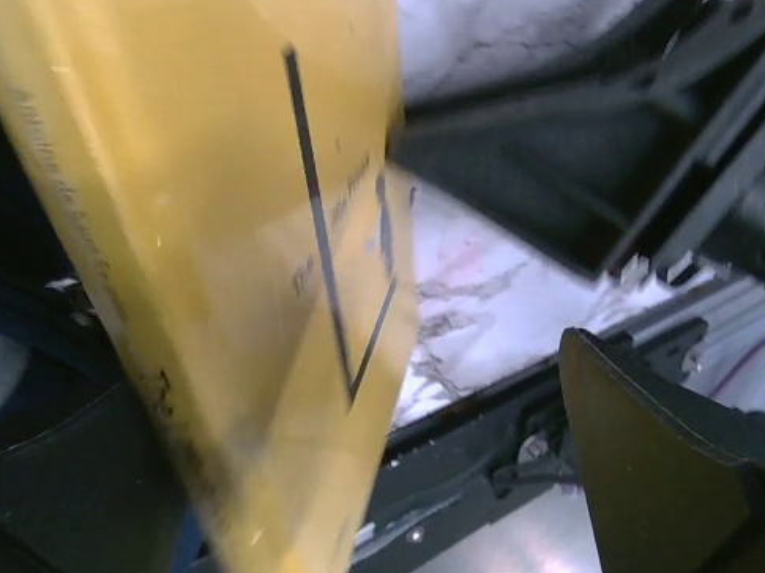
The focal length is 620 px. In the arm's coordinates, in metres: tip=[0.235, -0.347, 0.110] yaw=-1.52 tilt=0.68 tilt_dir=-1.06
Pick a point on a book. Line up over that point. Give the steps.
Book: at (180, 46)
Where the gripper would land: (344, 300)
Gap right in the image ≈ -0.035 m
Gap up in the image ≈ 0.076 m
Image right, in the arm's axes = (cos(yaw), sin(yaw)) = (cos(-1.52), sin(-1.52)) = (0.051, -0.999)
Image up, in the arm's axes = (-sin(yaw), cos(yaw)) = (0.999, 0.051)
Move = gap right · image right + gap up · image up = -0.035 · (0.051, -0.999) + 0.076 · (0.999, 0.051) = (0.074, 0.039) m
Goal = tip + move = (0.235, -0.347) + (0.074, 0.039) = (0.309, -0.308) m
Length of the move = √(0.074² + 0.039²) = 0.084 m
Lined up before the move (within 0.02 m)? 0.084 ≥ 0.02, so no
